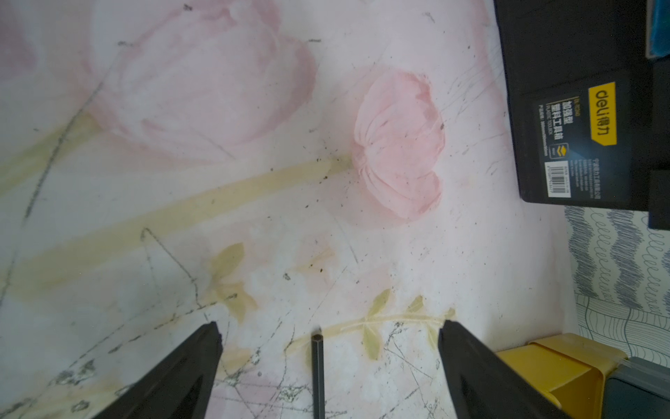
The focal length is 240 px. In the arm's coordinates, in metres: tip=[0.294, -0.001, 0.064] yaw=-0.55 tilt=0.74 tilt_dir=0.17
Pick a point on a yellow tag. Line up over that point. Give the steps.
Yellow tag: pixel (601, 93)
Spot straight below the gripper: (283, 298)
Offset right in the image ≈ 0.273 m
Offset up in the image ≈ 0.143 m
Image right, in the arm's axes = (cos(yaw), sin(yaw)) = (cos(-0.55), sin(-0.55)) = (0.853, -0.523)
Image up, in the arm's axes = (-sin(yaw), cos(yaw)) = (0.523, 0.853)
Move = offset right × image right + offset up × image up = 0.273 × (0.853, -0.523) + 0.143 × (0.523, 0.853) = (0.308, -0.021) m
New position = tip + move = (0.294, -0.001) + (0.308, -0.021) = (0.602, -0.022) m
Length of the move = √(0.308² + (-0.021)²) = 0.309 m
Lined up to begin with (within 0.02 m)? 0.309 ≥ 0.02, so no
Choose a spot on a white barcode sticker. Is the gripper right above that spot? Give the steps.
White barcode sticker: pixel (557, 169)
Spot straight below the gripper: (283, 298)
Offset right in the image ≈ 0.305 m
Offset up in the image ≈ 0.084 m
Image right, in the arm's axes = (cos(yaw), sin(yaw)) = (cos(-0.55), sin(-0.55)) = (0.853, -0.523)
Image up, in the arm's axes = (-sin(yaw), cos(yaw)) = (0.523, 0.853)
Move = offset right × image right + offset up × image up = 0.305 × (0.853, -0.523) + 0.084 × (0.523, 0.853) = (0.304, -0.088) m
New position = tip + move = (0.294, -0.001) + (0.304, -0.088) = (0.598, -0.089) m
Length of the move = √(0.304² + (-0.088)²) = 0.316 m
Lined up (within 0.02 m)? 0.316 ≥ 0.02, so no
